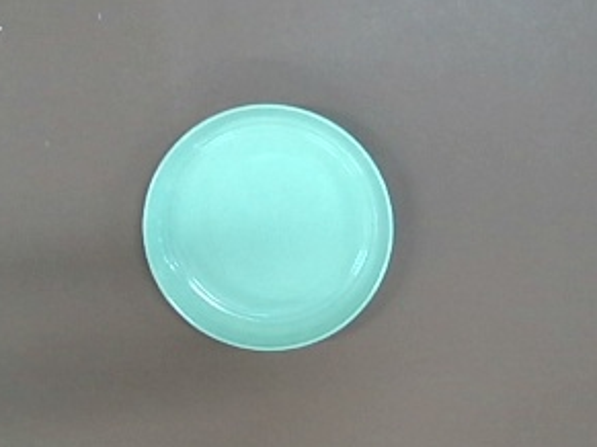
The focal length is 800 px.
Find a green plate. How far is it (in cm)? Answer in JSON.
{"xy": [267, 228], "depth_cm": 65.1}
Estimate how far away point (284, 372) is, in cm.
67.4
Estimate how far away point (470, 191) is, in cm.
64.7
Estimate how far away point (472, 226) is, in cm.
65.2
